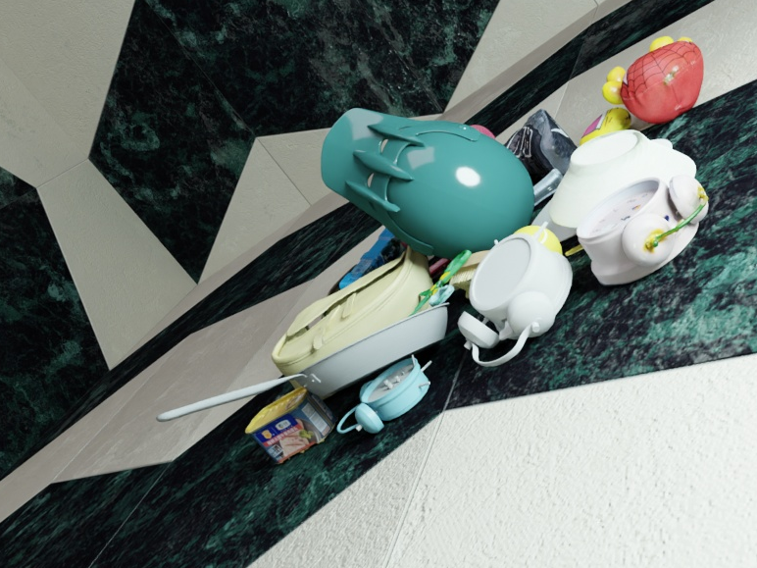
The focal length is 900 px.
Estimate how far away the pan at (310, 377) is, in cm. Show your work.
Edges: (159, 422), (446, 309)
Actual span parallel to the image plane ~ 34.2 cm
Span in pixels = sqrt((446 - 159)**2 + (422 - 309)**2) = 308 px
Distance = focal length * actual span / span in pixels = 900 * 34.2 / 308 = 99.9 cm
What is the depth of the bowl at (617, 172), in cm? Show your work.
Edges: (549, 227), (691, 159)
Actual span parallel to the image plane ~ 18.2 cm
Span in pixels = sqrt((691 - 549)**2 + (227 - 159)**2) = 157 px
Distance = focal length * actual span / span in pixels = 900 * 18.2 / 157 = 104.3 cm
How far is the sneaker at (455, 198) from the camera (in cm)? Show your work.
Edges: (447, 121), (447, 258)
Actual span parallel to the image plane ~ 21.9 cm
Span in pixels = 258 - 121 = 137 px
Distance = focal length * actual span / span in pixels = 900 * 21.9 / 137 = 143.9 cm
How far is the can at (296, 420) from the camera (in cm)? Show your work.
Edges: (260, 445), (325, 404)
Actual span parallel to the image plane ~ 9.3 cm
Span in pixels = sqrt((325 - 260)**2 + (445 - 404)**2) = 77 px
Distance = focal length * actual span / span in pixels = 900 * 9.3 / 77 = 108.7 cm
